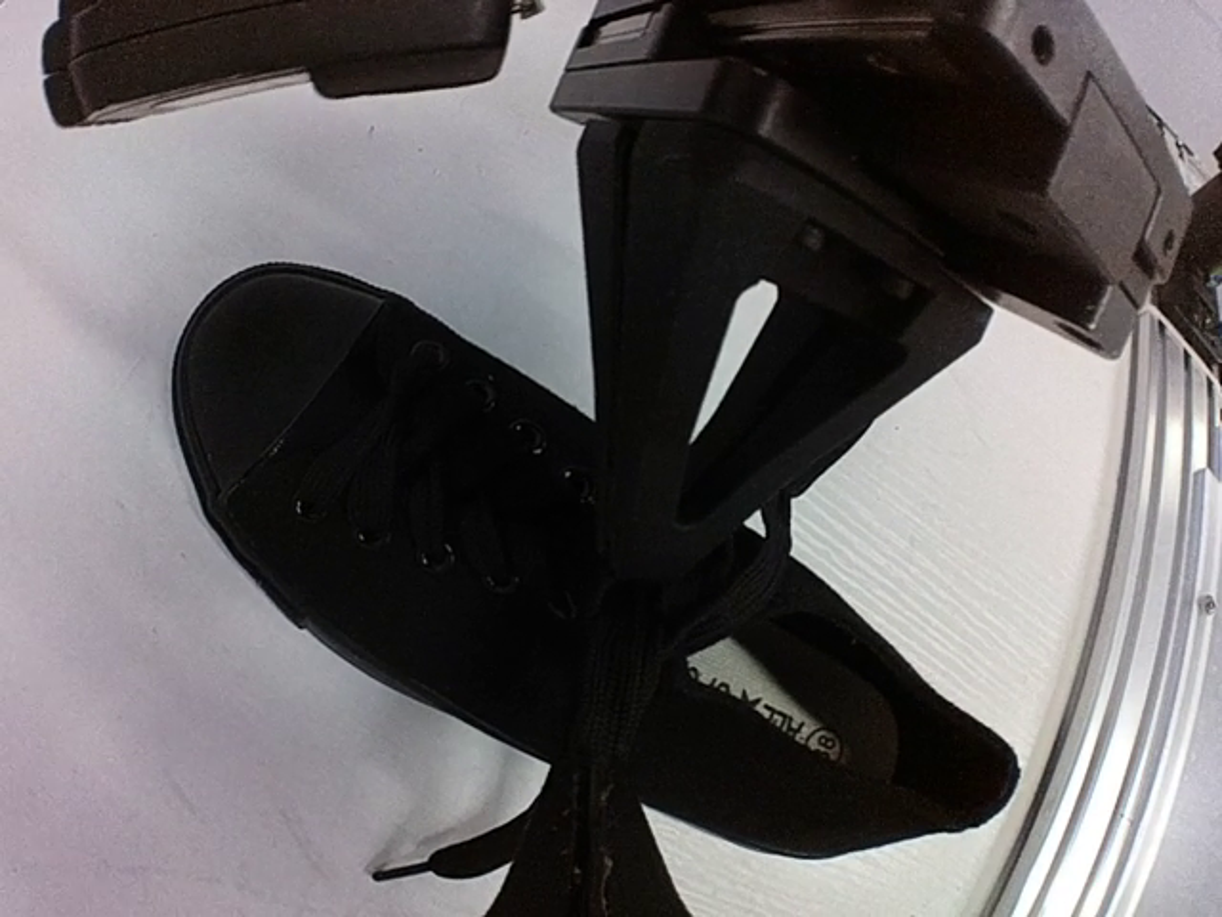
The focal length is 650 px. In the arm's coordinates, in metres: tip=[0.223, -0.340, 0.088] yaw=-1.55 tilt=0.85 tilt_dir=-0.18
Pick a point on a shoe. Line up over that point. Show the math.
Shoe: pixel (401, 488)
Going straight down, the gripper lands at: (550, 750)
Gap right in the picture: about -0.037 m
Gap up in the picture: about 0.059 m
Picture right, in the arm's axes = (cos(yaw), sin(yaw)) = (cos(-1.55), sin(-1.55)) = (0.021, -1.000)
Picture up, in the arm's axes = (-sin(yaw), cos(yaw)) = (1.000, 0.021)
Move = gap right * picture right + gap up * picture up = -0.037 * (0.021, -1.000) + 0.059 * (1.000, 0.021) = (0.058, 0.038) m
New position = tip + move = (0.223, -0.340) + (0.058, 0.038) = (0.281, -0.302) m
Distance to move = sqrt(0.058^2 + 0.038^2) = 0.069 m
Lined up before the move (within 0.02 m)? 0.069 >= 0.02, so no
